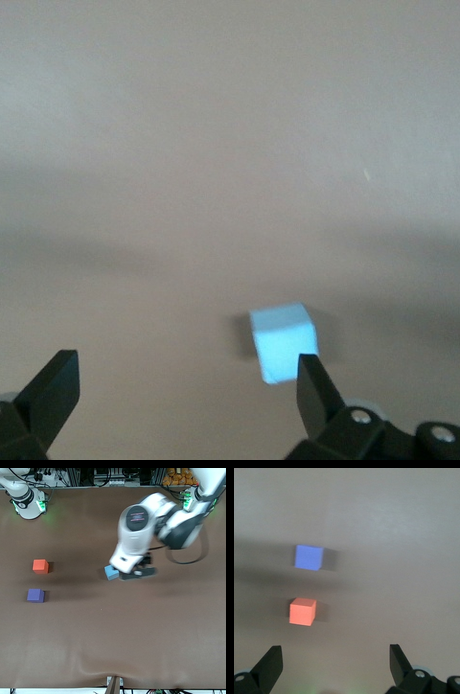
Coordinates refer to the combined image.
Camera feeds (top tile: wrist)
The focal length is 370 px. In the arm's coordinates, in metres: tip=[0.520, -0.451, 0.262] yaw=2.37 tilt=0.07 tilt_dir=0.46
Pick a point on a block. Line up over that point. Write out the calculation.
Block: pixel (285, 341)
Going straight down, the gripper lands at: (208, 254)
Offset right in the picture ≈ 0.077 m
Offset up in the picture ≈ -0.082 m
Picture right, in the arm's axes = (cos(yaw), sin(yaw)) = (cos(2.37), sin(2.37)) = (-0.717, 0.697)
Picture up, in the arm's axes = (-sin(yaw), cos(yaw)) = (-0.697, -0.717)
Move = offset right × picture right + offset up × picture up = 0.077 × (-0.717, 0.697) + (-0.082) × (-0.697, -0.717) = (0.002, 0.112) m
Target = tip + move = (0.520, -0.451) + (0.002, 0.112) = (0.522, -0.339) m
Length of the move = √(0.002² + 0.112²) = 0.112 m
Lined up before the move (within 0.02 m)? 0.112 ≥ 0.02, so no
